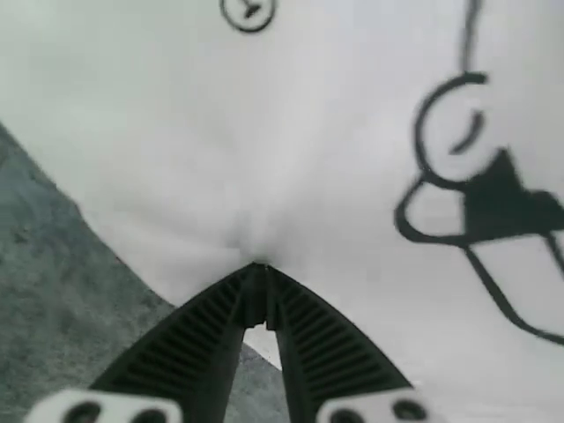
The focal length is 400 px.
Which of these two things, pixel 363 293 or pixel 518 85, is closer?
pixel 518 85

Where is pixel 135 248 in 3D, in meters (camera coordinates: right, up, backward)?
(-0.050, -0.012, -0.128)

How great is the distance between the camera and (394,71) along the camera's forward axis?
0.326ft

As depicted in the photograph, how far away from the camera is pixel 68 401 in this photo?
71 mm

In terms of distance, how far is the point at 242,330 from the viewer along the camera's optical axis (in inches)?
4.49

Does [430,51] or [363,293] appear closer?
[430,51]

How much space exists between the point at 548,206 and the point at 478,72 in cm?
4.5

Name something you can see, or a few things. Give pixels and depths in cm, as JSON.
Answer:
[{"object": "white shirt", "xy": [309, 132], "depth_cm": 10.7}]

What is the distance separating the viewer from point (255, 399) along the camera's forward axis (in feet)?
0.524

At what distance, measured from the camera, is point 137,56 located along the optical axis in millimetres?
100

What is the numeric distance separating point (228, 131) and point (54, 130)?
0.048 m

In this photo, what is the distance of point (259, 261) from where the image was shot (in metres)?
0.124

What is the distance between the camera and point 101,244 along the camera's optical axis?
127 mm

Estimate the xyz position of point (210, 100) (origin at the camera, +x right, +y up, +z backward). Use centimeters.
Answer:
(-2.1, 2.9, -10.5)

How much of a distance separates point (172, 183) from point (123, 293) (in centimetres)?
4.6

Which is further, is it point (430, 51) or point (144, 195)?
point (144, 195)

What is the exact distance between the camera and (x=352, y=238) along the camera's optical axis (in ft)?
0.408

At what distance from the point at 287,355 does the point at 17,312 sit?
0.352ft
